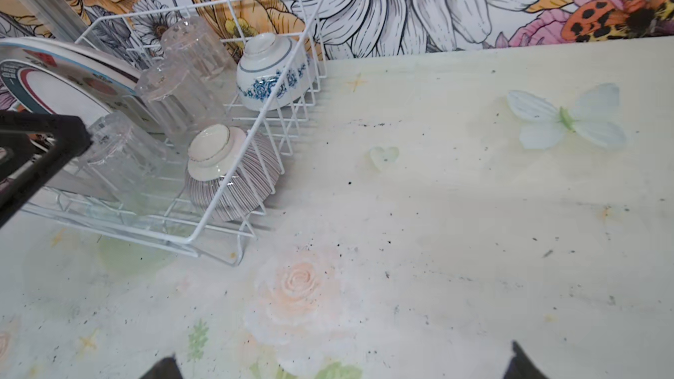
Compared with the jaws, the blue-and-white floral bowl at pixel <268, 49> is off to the left.
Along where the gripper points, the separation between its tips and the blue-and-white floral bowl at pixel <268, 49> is 0.387 m.
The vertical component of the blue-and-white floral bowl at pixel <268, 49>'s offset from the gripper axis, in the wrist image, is 0.038 m up.
